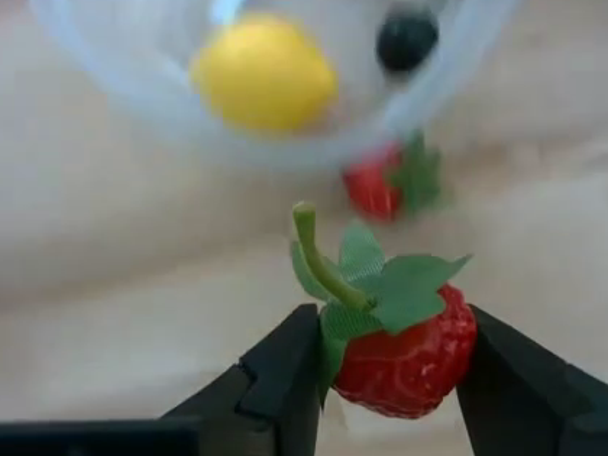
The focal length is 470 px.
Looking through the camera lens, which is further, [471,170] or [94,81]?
[94,81]

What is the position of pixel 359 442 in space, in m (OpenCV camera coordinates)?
(0.026, 0.101, 0.216)

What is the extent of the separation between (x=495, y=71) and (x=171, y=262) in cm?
17.7

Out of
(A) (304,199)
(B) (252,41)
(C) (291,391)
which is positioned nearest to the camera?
(C) (291,391)

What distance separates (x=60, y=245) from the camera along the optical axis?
250mm

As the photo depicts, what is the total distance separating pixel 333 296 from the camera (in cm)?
10.5

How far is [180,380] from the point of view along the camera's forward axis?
0.773ft

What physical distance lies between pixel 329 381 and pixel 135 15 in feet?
0.691

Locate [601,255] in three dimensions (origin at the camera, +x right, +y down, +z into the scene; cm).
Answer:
(13.0, 1.2, 19.4)

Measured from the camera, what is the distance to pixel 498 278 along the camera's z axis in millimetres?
203

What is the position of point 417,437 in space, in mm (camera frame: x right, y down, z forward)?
(53, 97, 210)

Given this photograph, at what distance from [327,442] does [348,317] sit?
0.147 metres

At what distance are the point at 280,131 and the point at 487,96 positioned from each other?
0.315ft

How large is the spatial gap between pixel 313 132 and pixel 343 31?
6.8 centimetres

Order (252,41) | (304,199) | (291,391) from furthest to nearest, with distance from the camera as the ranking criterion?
(304,199)
(252,41)
(291,391)

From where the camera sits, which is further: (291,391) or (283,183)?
(283,183)

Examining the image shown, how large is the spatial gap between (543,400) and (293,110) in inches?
5.59

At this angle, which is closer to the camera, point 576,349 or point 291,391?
point 291,391

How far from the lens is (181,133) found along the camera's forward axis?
0.775ft

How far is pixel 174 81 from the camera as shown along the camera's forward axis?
8.78 inches

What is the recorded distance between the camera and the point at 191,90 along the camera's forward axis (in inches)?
8.23

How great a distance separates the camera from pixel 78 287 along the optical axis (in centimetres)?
24.8

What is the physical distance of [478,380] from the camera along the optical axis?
8.2 centimetres
